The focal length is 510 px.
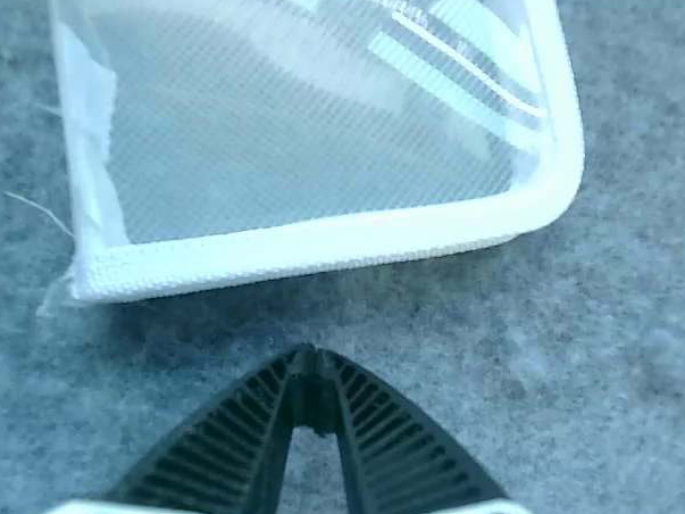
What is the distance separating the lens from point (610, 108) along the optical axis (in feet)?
0.53

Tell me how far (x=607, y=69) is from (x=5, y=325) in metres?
0.19

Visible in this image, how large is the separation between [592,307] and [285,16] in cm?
12.5

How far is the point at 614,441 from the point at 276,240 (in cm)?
11.3

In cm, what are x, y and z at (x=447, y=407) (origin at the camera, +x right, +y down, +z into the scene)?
(2.9, 4.2, 14.3)

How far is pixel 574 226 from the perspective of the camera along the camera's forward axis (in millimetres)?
155

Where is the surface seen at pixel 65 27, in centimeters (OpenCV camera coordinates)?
(-7.5, -6.2, 14.2)

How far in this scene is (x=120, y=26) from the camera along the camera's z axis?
0.14 meters

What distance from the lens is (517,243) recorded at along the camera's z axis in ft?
0.50

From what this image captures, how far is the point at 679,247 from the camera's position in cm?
15.7

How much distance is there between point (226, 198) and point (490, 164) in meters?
0.08

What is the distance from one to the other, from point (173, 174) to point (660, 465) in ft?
0.53

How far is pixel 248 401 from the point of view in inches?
4.15

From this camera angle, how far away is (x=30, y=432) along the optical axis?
129mm

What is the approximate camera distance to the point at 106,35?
143 millimetres

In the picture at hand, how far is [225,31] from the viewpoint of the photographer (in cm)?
14.8

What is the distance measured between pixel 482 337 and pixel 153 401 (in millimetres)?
91

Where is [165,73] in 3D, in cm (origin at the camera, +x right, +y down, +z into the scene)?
(-4.9, -5.1, 14.4)
